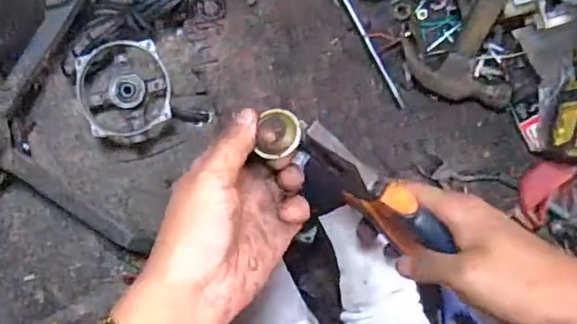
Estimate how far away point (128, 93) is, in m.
0.483
